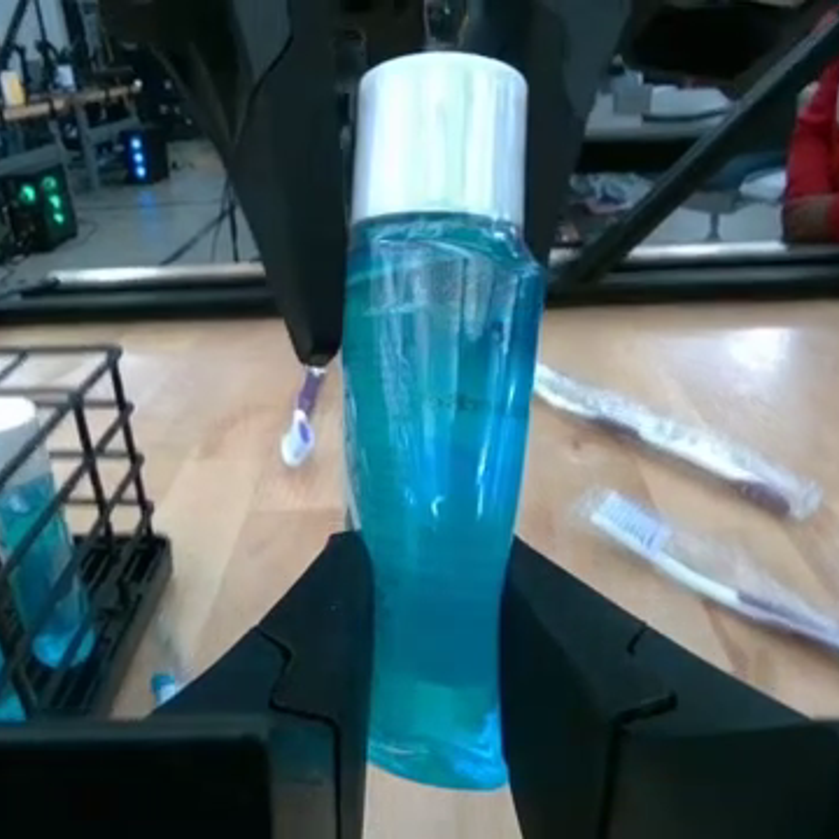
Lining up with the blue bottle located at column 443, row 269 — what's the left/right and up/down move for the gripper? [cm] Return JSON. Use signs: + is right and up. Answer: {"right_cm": 0.1, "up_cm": 4.2}
